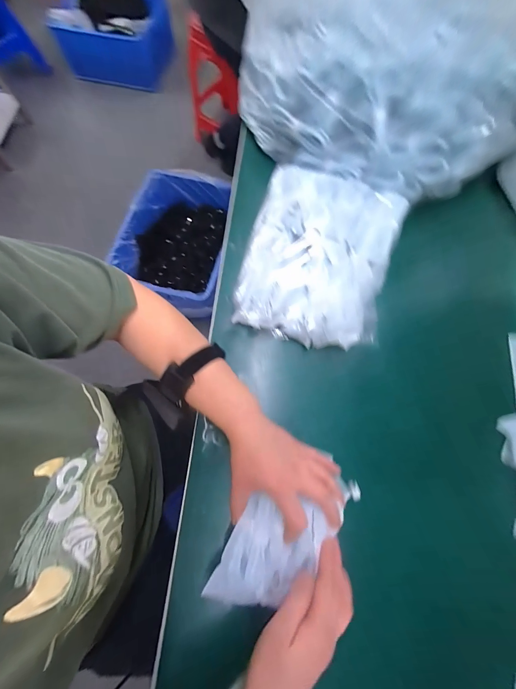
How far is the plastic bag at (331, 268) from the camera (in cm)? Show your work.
Opposite edges: (354, 180), (306, 347)
Real size ≈ 25.7 cm
Apparent size = √((354 - 306)² + (347 - 180)²) = 174 px
Focal length ≈ 270 px
Distance from the camera = focal length · real size / apparent size = 270 · 25.7 / 174 = 39.9 cm
